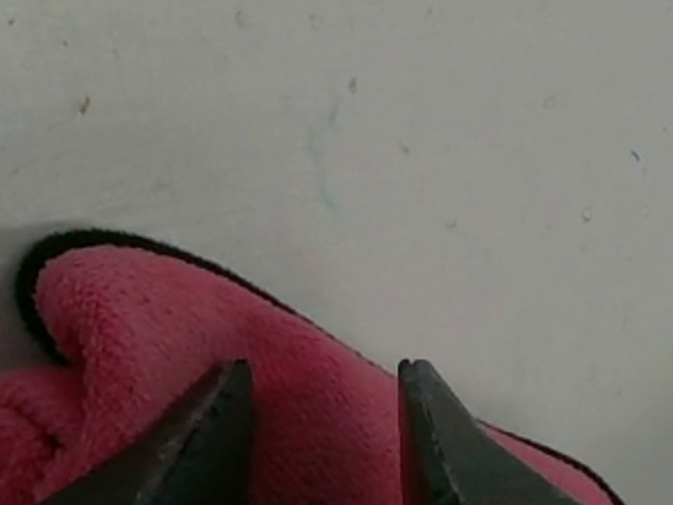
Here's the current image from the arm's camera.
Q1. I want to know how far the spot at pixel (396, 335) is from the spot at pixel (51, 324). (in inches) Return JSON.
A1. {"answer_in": 3.3}

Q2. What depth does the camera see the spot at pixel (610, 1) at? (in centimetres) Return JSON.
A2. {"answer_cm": 24.8}

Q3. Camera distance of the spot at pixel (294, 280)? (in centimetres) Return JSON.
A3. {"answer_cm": 17.9}

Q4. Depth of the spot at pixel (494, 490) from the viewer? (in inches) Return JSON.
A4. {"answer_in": 3.5}

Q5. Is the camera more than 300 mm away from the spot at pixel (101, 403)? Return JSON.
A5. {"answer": false}

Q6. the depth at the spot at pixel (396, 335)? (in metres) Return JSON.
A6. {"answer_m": 0.199}

